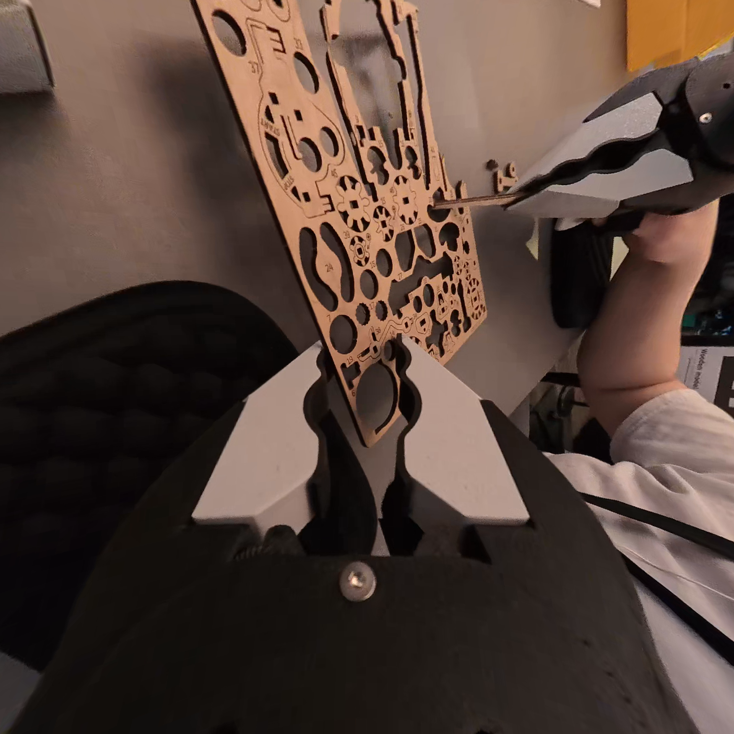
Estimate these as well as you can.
**Is the spot at pixel column 136, row 337 more in the foreground than the spot at pixel column 667, row 72?**
Yes.

**Is the spot at pixel column 208, row 400 more in the foreground than the spot at pixel column 703, row 685?**
Yes.

**Is the spot at pixel column 720, row 331 more in the foreground than the spot at pixel column 625, row 476?**
No.

**What's the distance to the spot at pixel column 588, row 87 from the camera position, in cm?**
31.5

**Say how far the spot at pixel column 667, row 72 is from the spot at pixel column 720, row 331. Measure in cm.**
512.4

**From the spot at pixel column 136, row 337, how far is the spot at pixel column 703, row 685, in cm?**
34.3

